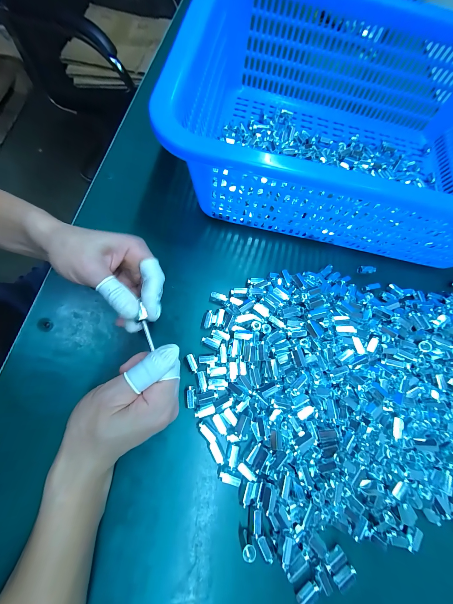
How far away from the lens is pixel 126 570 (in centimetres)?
19.0

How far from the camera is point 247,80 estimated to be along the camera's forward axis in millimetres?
381

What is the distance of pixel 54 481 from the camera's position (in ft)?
0.51

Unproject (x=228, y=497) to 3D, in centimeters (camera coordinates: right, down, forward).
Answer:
(0.2, 19.2, 21.6)

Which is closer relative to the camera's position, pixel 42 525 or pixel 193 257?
pixel 42 525

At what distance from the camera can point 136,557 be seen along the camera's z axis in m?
0.19

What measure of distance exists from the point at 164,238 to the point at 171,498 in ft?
0.95

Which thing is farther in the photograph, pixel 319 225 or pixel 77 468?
pixel 319 225

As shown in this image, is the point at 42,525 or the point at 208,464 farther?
the point at 208,464

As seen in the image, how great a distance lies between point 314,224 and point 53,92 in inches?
46.73

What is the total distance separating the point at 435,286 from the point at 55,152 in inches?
71.81

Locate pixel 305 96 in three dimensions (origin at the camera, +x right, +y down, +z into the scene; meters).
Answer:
(0.138, -0.360, 0.385)

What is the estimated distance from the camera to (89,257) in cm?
19.3

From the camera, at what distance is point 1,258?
1.03m

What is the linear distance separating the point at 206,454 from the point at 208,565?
0.09 m

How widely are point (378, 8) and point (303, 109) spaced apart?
0.422ft

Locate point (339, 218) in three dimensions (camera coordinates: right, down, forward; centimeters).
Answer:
(12.7, -9.5, 24.8)

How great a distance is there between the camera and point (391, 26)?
306 mm

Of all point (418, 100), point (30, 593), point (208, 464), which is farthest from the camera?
point (418, 100)

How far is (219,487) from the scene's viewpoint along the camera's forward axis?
21.7 cm

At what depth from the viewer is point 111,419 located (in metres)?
0.16

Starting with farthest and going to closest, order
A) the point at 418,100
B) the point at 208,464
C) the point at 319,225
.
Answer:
the point at 418,100
the point at 319,225
the point at 208,464

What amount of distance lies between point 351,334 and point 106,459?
261 millimetres
